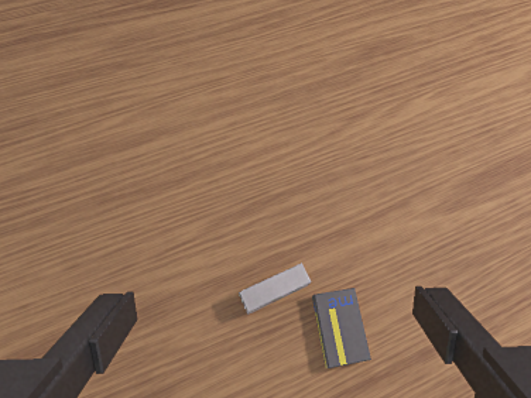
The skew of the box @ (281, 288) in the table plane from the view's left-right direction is 25°.
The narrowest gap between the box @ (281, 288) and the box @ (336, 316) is 9 millimeters.
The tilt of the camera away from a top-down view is 23°.
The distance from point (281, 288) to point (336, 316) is 50 millimeters.
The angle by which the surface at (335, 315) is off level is 0°.
